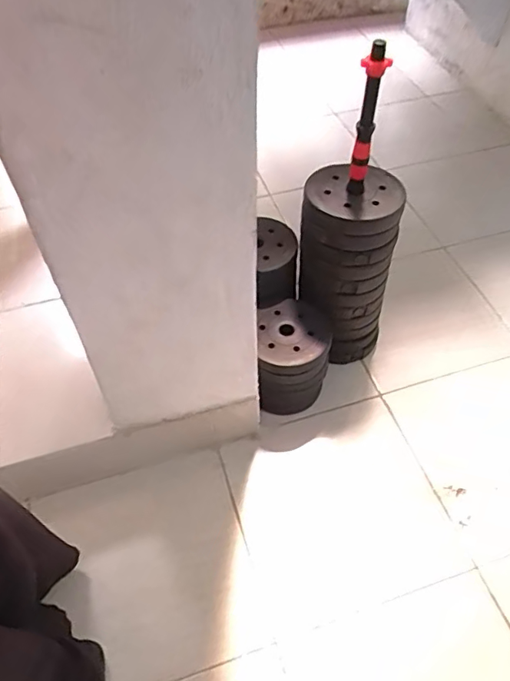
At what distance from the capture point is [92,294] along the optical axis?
2.292 ft

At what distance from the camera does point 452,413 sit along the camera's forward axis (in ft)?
3.883

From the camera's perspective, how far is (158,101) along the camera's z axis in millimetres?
529

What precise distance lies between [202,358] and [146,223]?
29.7 centimetres

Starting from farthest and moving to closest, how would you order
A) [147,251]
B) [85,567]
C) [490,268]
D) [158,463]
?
1. [490,268]
2. [158,463]
3. [85,567]
4. [147,251]

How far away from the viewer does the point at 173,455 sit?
1.105 meters

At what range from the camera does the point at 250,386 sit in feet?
3.304

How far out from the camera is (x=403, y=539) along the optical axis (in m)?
1.061

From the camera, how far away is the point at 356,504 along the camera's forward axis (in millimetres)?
1123

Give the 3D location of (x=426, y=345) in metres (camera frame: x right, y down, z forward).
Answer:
(0.468, 0.014, 1.392)

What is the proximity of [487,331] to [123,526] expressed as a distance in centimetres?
103.4

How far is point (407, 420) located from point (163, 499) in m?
0.579

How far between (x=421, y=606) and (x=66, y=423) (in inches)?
30.51

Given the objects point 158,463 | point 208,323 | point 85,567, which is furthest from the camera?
point 158,463

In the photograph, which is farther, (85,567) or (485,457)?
(485,457)

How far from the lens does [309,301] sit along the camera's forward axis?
1.173 meters

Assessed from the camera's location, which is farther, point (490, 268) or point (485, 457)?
point (490, 268)

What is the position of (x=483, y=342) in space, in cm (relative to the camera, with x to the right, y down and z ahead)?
(61.0, 0.5, 136.3)

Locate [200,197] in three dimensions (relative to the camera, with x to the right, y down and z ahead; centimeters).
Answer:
(-6.9, -18.0, 64.0)

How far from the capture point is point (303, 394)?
45.46 inches

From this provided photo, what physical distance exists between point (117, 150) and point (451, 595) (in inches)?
38.00

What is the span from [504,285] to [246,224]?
3.637ft

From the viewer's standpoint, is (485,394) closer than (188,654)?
No
